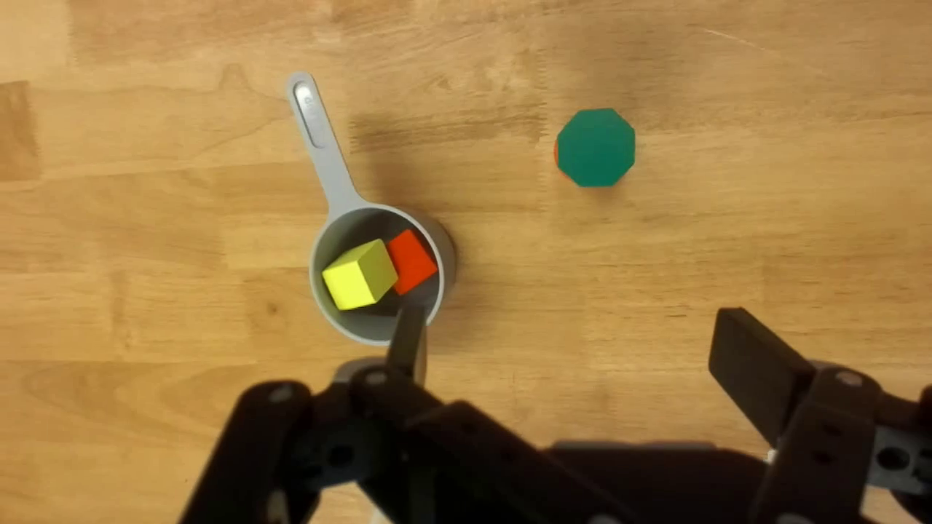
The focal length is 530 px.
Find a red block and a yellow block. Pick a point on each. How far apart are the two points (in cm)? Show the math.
Red block: pixel (412, 260), depth ≈ 34.2 cm
Yellow block: pixel (360, 277), depth ≈ 32.0 cm
Gap across the image ≈ 3.0 cm
Depth gap = 34.2 - 32.0 = 2.2 cm
Distance = √(gap across the image² + depth gap²) = √(3.0² + 2.2²) = 3.7 cm
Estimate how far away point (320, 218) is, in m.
0.39
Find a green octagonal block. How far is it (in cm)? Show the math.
Location: (597, 135)
Opposite edges: (556, 147), (634, 147)
Span in the image = 634 - 556 = 78 px
Physical span ≈ 3.7 cm
Distance from the camera = focal length · physical span / span in the image = 530 · 3.7 / 78 = 25.1 cm
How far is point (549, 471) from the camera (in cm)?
7.9
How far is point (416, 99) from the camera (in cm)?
35.7
